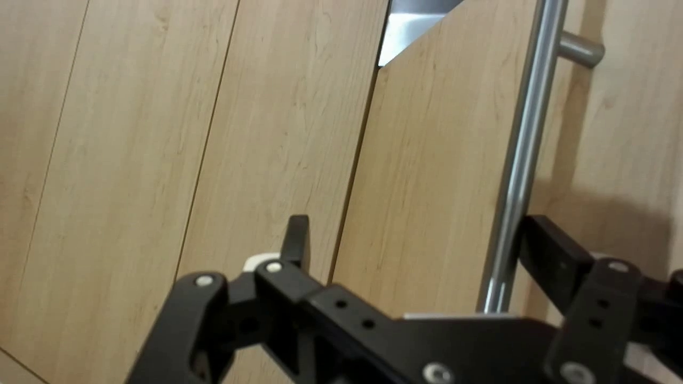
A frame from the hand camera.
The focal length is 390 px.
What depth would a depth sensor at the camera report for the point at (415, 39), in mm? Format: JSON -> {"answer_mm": 478}
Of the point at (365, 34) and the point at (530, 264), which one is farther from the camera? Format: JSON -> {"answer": "point at (365, 34)"}
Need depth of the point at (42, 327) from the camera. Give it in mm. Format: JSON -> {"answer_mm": 716}
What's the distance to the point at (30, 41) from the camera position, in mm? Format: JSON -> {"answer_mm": 866}
